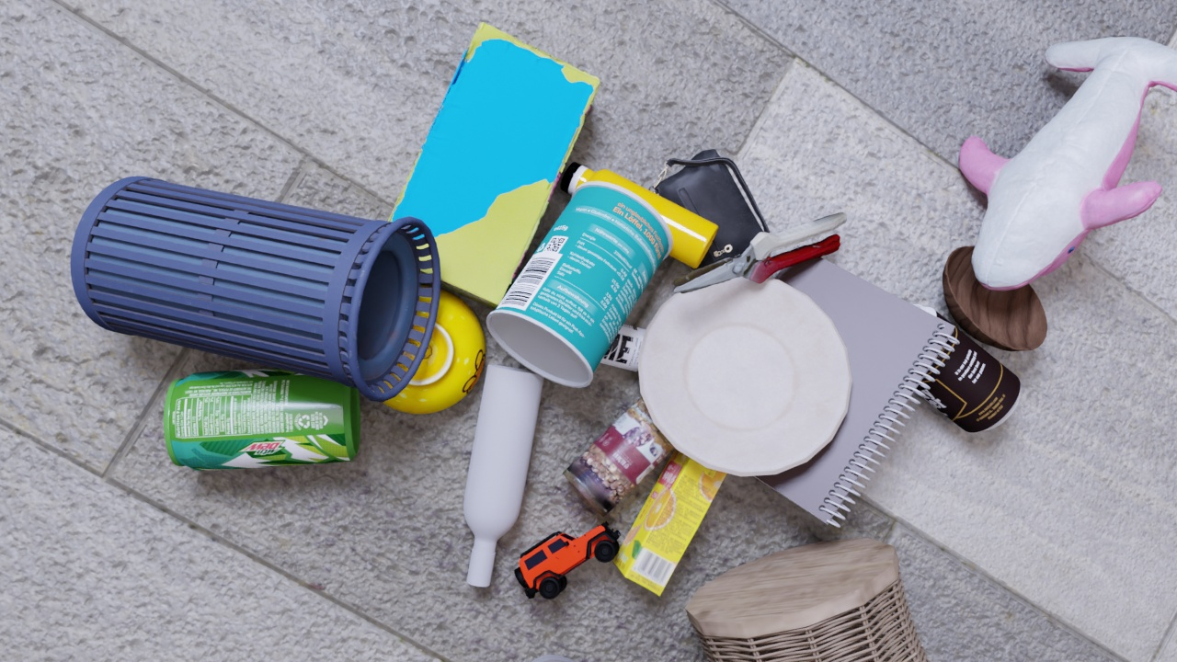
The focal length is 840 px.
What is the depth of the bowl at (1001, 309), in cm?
82.4
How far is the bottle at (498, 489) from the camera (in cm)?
76.0
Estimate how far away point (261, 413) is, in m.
0.671
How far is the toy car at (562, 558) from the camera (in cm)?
77.0
